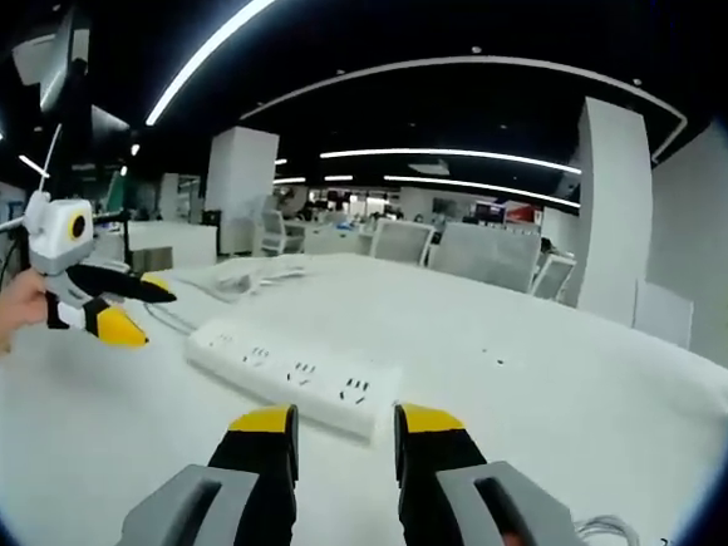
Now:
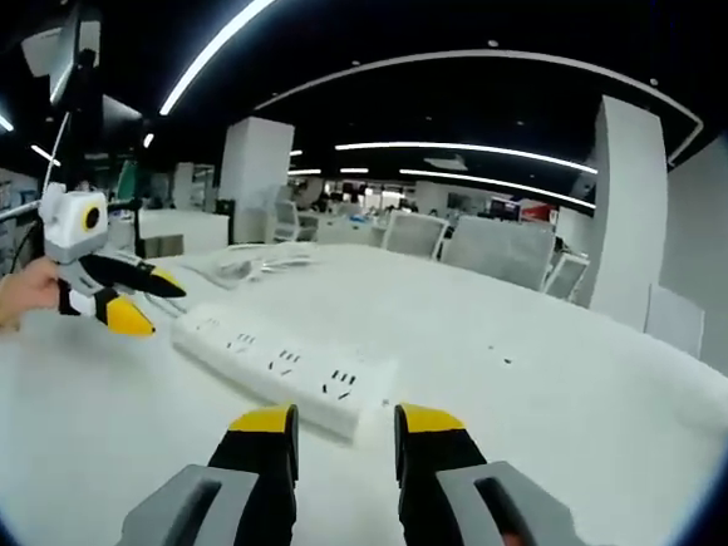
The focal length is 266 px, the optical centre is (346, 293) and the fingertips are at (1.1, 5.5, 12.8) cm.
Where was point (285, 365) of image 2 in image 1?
[302, 376]
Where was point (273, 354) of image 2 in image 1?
[288, 366]
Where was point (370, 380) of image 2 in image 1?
[381, 386]
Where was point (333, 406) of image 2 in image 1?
[349, 410]
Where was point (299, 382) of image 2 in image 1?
[317, 390]
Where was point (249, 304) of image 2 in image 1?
[250, 317]
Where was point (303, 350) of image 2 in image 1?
[316, 361]
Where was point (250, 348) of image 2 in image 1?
[266, 361]
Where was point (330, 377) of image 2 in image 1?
[345, 384]
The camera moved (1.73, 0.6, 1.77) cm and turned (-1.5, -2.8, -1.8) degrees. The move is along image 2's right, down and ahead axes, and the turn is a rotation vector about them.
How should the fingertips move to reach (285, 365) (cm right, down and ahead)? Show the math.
Match in image 1: (302, 376)
Lens distortion: small
Without the rotation = (302, 376) rotated by (1.5, 2.8, 1.8) degrees = (313, 367)
Parallax in x = 313 − 285 = 28 px
Pixels from centre = 313 − 346 = -33 px
Depth = (focal length × move right − pixels from centre × move ahead) ÷ parallax = (266 × 1.73 − (-33) × 1.77) ÷ 28 = (460.18 − (-58.41)) ÷ 28 = 518.59 ÷ 28 = 18.5 cm
Right of the camera ≈ -4.5 cm
Down from the camera ≈ 5.2 cm
From the fingertips = (right, down, depth) − fingertips = (-4.5, 5.2, 18.5) − (1.1, 5.5, 12.8) = (-5.6, -0.3, 5.7) cm
If I closed now, would that point be between the fingertips? no
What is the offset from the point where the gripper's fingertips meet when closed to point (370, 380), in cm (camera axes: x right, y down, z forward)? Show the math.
Match in image 1: (381, 386)
Lens distortion: small
Without the rotation = (381, 386) rotated by (1.5, 2.8, 1.8) degrees = (391, 380)
Parallax in x = 391 − 370 = 21 px
Pixels from centre = 391 − 346 = 45 px
Depth = (focal length × move right − pixels from centre × move ahead) ÷ parallax = (266 × 1.73 − 45 × 1.77) ÷ 21 = (460.18 − 79.65) ÷ 21 = 380.53 ÷ 21 = 18.1 cm
Right of the camera ≈ 1.7 cm
Down from the camera ≈ 6.2 cm
From the fingertips = (right, down, depth) − fingertips = (1.7, 6.2, 18.1) − (1.1, 5.5, 12.8) = (0.6, 0.7, 5.3) cm
If I closed now, would that point be between the fingertips? no
